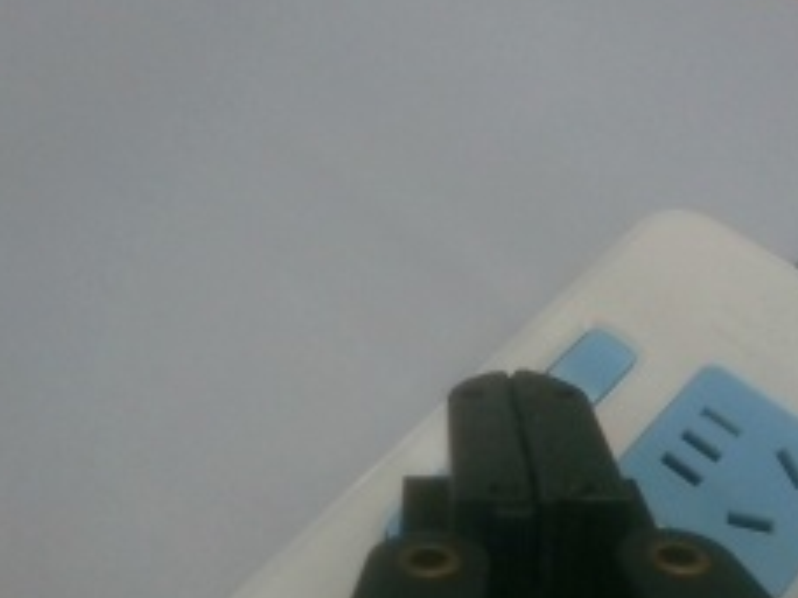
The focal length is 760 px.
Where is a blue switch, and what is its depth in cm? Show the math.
Location: (589, 358)
Opposite edges: (572, 344), (614, 386)
Span in pixels = √((614 - 572)² + (386 - 344)²) = 59 px
Actual span ≈ 1.2 cm
Depth = focal length × actual span / span in pixels = 760 × 1.2 / 59 = 15.5 cm
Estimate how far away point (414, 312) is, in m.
0.188
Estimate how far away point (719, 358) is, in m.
0.147
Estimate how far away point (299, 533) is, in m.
0.159
